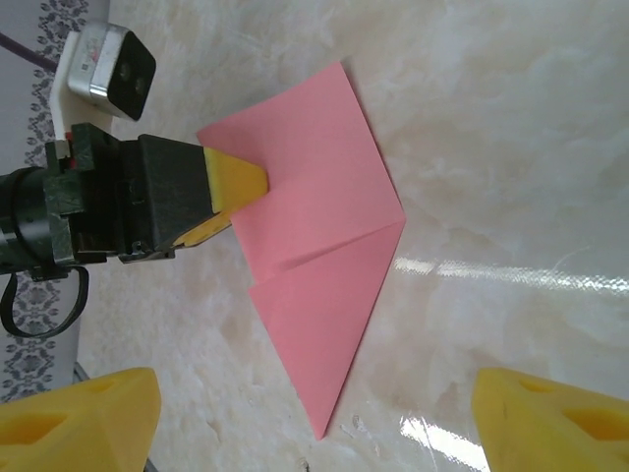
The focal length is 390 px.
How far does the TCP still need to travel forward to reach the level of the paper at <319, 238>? 0.130 m.
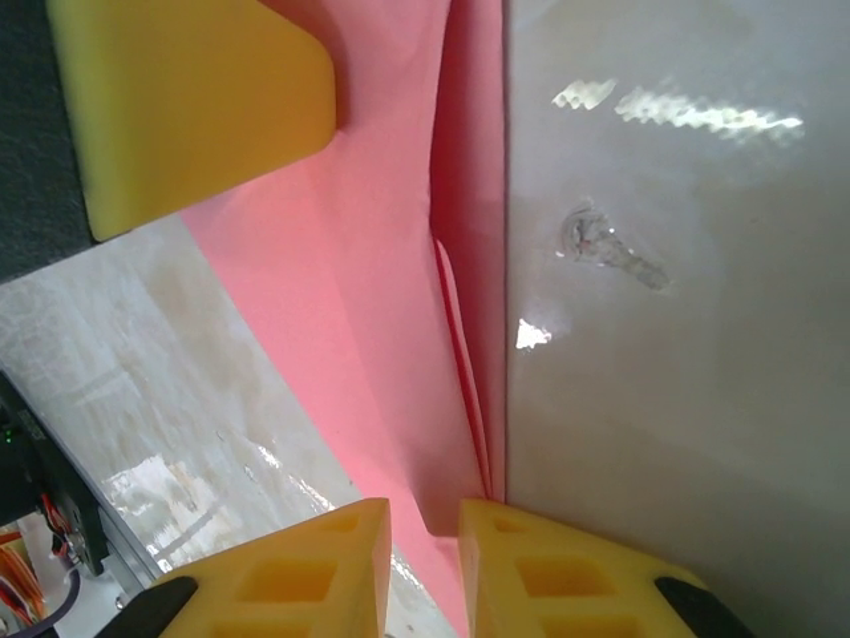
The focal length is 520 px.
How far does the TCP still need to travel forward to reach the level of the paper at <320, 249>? 0.025 m.
